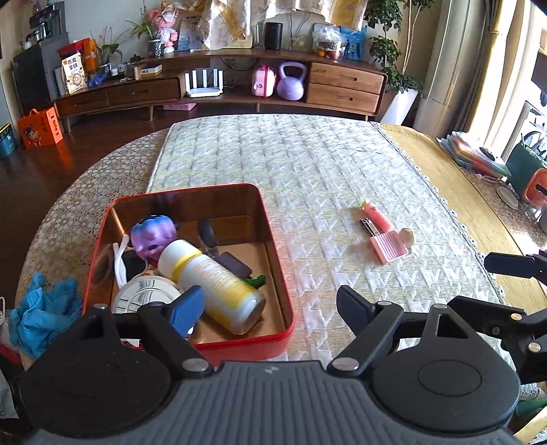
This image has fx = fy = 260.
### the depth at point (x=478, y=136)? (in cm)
127.4

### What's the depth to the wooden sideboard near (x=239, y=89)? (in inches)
65.5

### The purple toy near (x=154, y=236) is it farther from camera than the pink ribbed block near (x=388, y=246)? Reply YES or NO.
NO

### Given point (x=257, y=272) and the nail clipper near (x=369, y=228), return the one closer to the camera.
point (x=257, y=272)

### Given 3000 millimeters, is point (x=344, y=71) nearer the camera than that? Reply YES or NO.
YES

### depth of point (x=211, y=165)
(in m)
0.429

